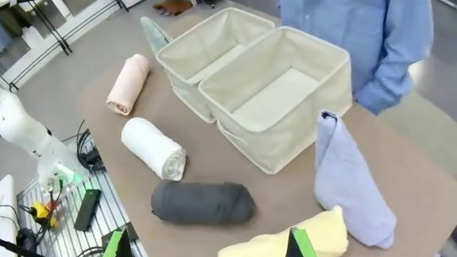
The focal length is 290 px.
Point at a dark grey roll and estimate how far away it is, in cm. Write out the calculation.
Pixel: (180, 203)
Edges: (152, 201), (254, 205)
Size in the image = sqrt((254 - 152)^2 + (205 - 201)^2) = 102 px
Physical size ≈ 20.7 cm
Distance = focal length * physical size / size in the image = 290 * 20.7 / 102 = 58.9 cm
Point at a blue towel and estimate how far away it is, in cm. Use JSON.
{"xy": [344, 183], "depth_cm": 42.7}
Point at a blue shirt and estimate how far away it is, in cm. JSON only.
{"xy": [367, 7], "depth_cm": 52.5}
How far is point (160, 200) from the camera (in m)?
0.572
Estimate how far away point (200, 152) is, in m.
0.699
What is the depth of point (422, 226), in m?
0.421
